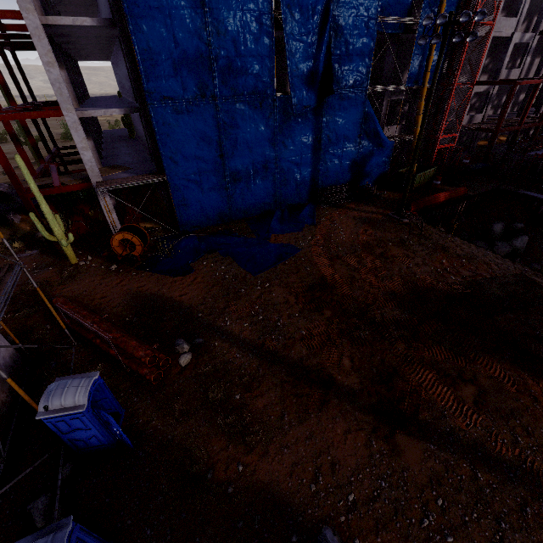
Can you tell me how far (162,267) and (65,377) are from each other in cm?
904

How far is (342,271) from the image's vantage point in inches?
608

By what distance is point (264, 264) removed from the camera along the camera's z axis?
52.7 ft

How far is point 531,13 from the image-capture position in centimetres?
3189

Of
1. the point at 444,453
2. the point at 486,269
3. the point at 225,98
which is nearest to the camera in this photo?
the point at 444,453

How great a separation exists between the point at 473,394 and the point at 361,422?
13.7 feet

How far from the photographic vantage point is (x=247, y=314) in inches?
505

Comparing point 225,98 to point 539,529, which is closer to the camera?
point 539,529

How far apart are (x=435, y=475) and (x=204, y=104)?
19855 mm

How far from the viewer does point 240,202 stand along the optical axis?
67.6 ft

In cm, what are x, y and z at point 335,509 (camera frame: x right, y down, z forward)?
(163, 605, 690)

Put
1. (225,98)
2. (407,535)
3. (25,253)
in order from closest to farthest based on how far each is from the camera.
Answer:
(407,535)
(225,98)
(25,253)

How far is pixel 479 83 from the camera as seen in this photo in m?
27.4

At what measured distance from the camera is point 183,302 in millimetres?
13594

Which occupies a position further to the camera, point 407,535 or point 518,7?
point 518,7

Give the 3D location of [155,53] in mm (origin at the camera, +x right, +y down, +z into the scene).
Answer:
(-6039, -11347, 14156)

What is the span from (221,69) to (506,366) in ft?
65.8

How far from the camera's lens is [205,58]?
15.2 m

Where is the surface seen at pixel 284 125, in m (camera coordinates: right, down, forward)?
(0.93, -10.33, 19.16)

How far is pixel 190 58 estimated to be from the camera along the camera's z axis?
14.9 metres

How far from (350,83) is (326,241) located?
12047 mm

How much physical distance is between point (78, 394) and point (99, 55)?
118 feet
